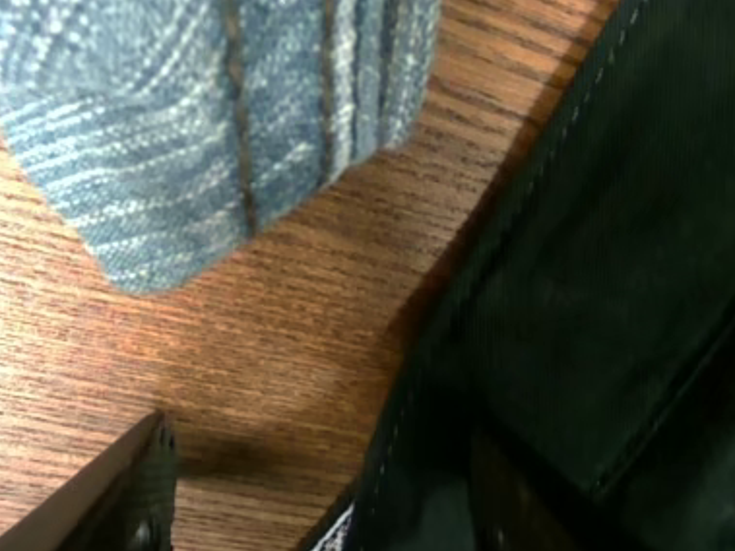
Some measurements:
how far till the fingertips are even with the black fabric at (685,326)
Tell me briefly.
Around 0.012 m to go.

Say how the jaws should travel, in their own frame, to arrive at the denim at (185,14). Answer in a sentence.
The denim at (185,14) is 0.007 m left, 0.067 m up and 0.033 m back.

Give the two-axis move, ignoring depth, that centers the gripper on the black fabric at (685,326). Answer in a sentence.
The offset is 0.058 m right and 0.014 m up.

